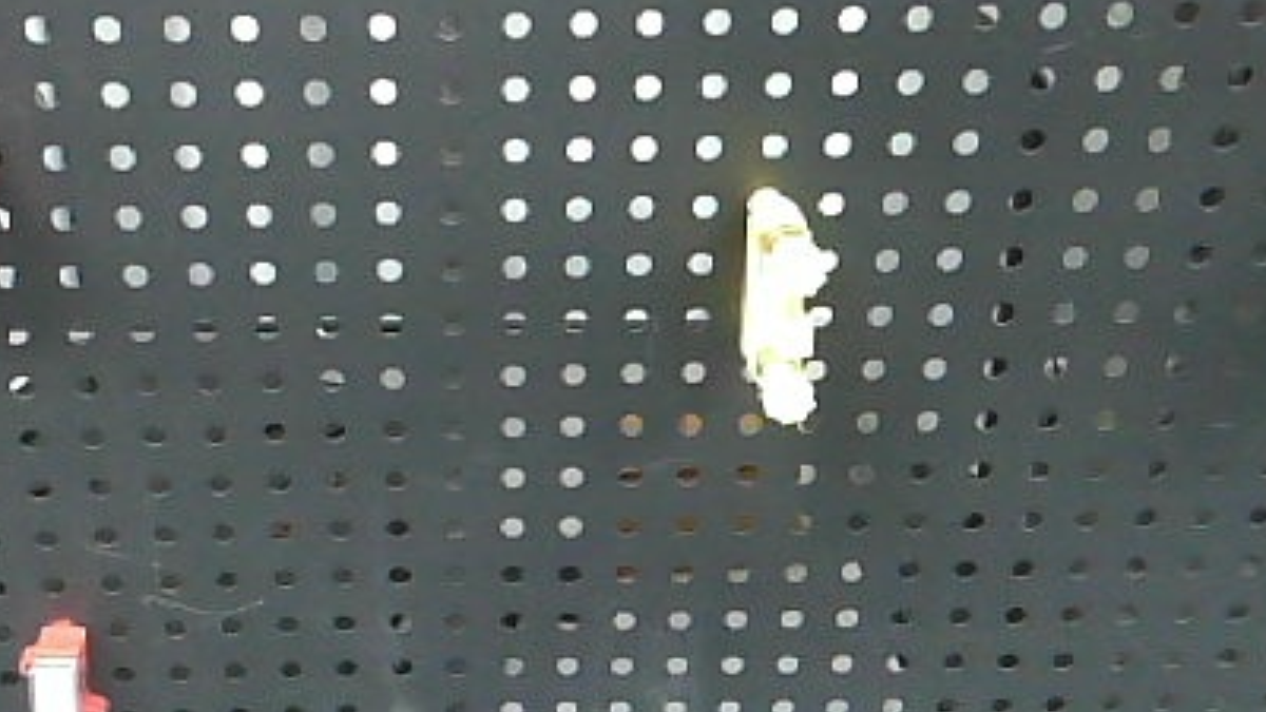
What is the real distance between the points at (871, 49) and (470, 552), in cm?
17.2
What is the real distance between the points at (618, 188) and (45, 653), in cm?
20.6
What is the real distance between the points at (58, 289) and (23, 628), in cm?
10.7
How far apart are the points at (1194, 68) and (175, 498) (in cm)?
28.1
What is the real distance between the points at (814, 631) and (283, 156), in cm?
20.1
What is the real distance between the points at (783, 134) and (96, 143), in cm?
16.5
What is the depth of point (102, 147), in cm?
37.1
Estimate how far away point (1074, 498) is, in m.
0.430
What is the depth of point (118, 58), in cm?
36.4
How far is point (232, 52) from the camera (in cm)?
36.5
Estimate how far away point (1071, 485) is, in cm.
42.9
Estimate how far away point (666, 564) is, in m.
0.432
